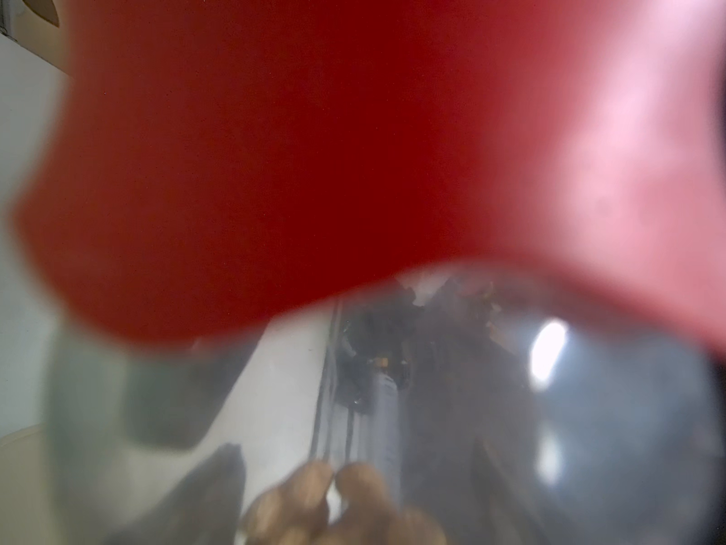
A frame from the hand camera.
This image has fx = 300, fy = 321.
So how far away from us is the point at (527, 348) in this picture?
91 mm.
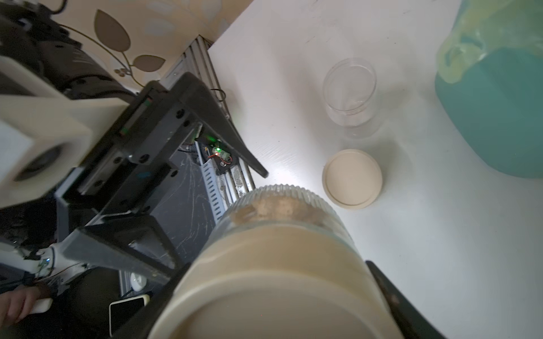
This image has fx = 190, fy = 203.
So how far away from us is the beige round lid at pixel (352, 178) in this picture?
263 mm.
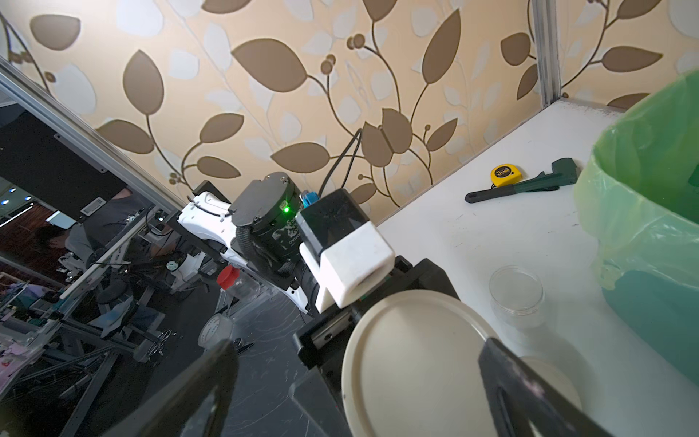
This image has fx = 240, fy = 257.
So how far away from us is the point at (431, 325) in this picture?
125 mm.
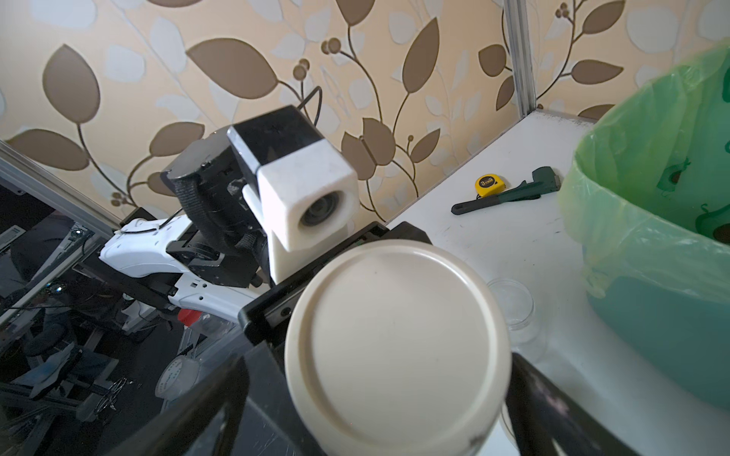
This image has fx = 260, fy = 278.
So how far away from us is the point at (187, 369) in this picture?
720 mm.
